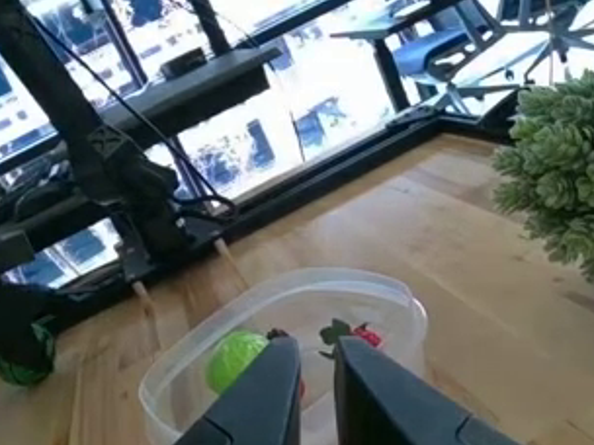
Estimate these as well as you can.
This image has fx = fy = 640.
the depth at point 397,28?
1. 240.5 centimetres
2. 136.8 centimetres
1
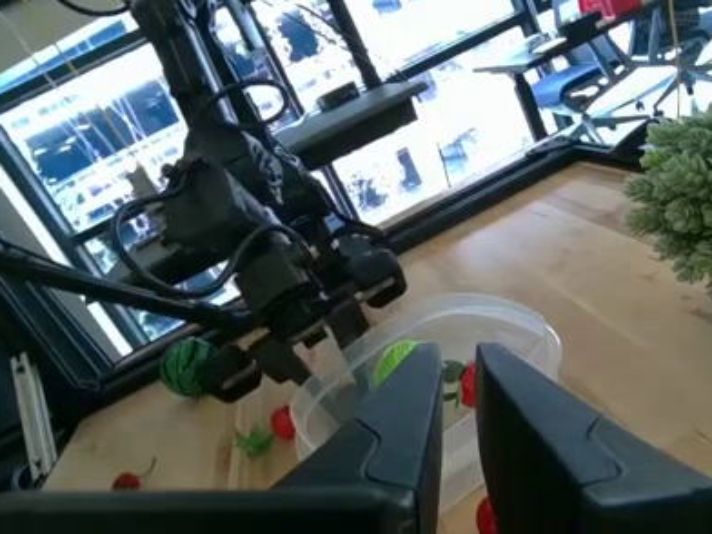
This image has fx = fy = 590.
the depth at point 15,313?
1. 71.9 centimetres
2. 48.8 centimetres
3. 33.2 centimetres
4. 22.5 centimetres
1
